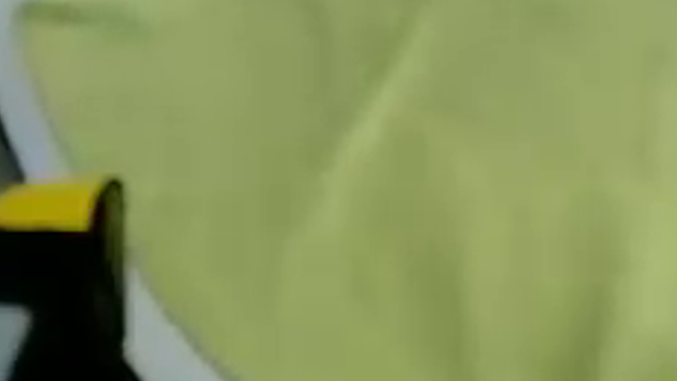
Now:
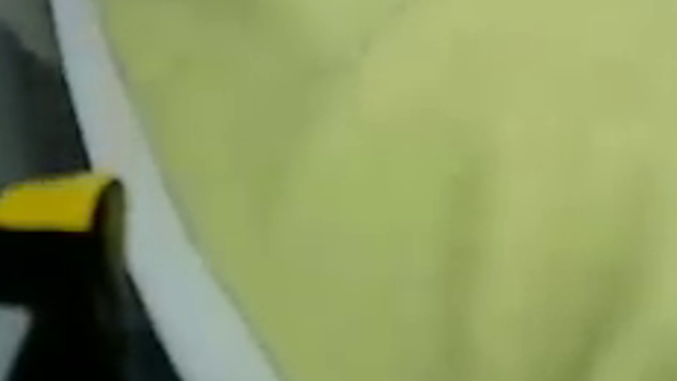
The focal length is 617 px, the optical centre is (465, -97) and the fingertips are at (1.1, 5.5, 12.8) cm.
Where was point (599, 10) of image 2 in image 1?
[523, 73]
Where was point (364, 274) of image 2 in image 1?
[364, 346]
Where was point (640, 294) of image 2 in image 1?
[615, 315]
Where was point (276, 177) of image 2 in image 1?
[265, 281]
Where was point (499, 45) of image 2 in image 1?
[442, 124]
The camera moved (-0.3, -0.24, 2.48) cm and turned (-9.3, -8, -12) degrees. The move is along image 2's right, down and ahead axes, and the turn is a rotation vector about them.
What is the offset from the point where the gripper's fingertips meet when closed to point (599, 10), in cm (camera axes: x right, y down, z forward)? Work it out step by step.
Same point in image 1: (523, 73)
Lens distortion: too large to triangulate
Estimated depth ≈ 20.9 cm
Right of the camera ≈ 4.7 cm
Down from the camera ≈ 3.7 cm
From the fingertips = (right, down, depth) − fingertips = (4.7, 3.7, 20.9) − (1.1, 5.5, 12.8) = (3.6, -1.8, 8.1) cm
Would closing now pinch that exact spot? no
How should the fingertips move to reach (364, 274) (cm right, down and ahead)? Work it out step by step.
Same point in image 1: (364, 346)
Lens distortion: too large to triangulate
Estimated depth ≈ 15.0 cm
Right of the camera ≈ -2.8 cm
Down from the camera ≈ 10.4 cm
From the fingertips = (right, down, depth) − fingertips = (-2.8, 10.4, 15.0) − (1.1, 5.5, 12.8) = (-3.9, 4.9, 2.2) cm
Would closing now pinch that exact spot? no
